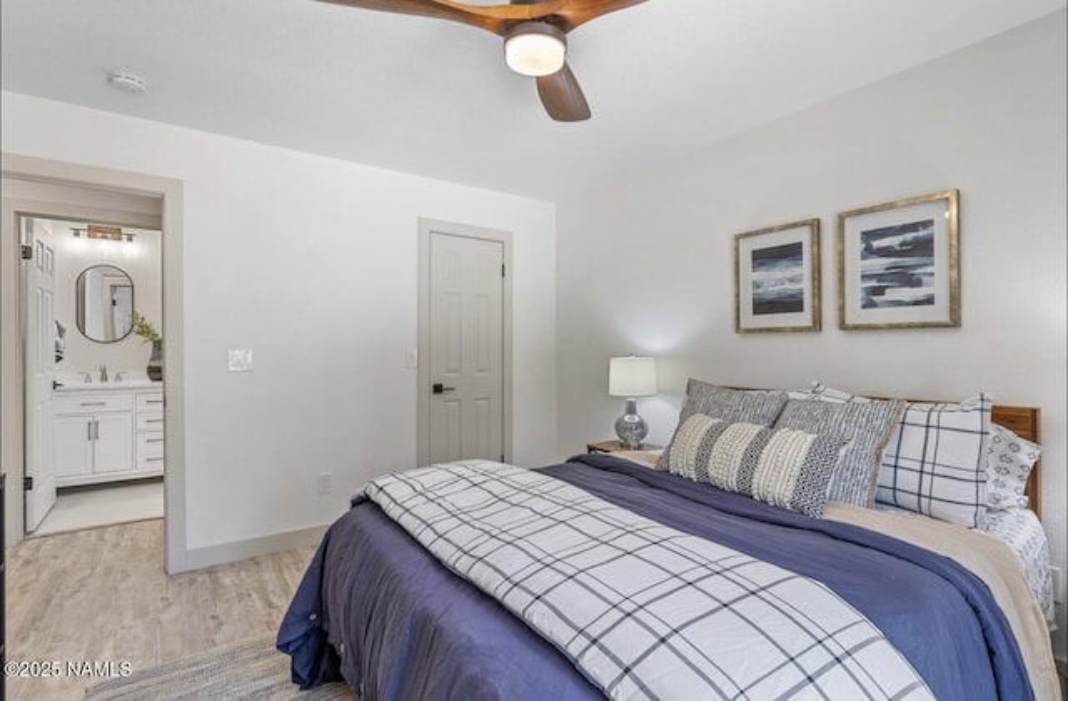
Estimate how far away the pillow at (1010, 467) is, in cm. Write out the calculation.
Edge pixels: (1005, 427), (994, 511)
Actual size ≈ 29.6 cm
Apparent size = sqrt((1005 - 994)^2 + (511 - 427)^2) = 85 px
Focal length ≈ 530 px
Distance = focal length * actual size / apparent size = 530 * 29.6 / 85 = 184.6 cm
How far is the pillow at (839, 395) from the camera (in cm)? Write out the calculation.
Edge pixels: (812, 382), (870, 401)
Actual size ≈ 26.6 cm
Apparent size = sqrt((870 - 812)^2 + (401 - 382)^2) = 61 px
Distance = focal length * actual size / apparent size = 530 * 26.6 / 61 = 231.1 cm
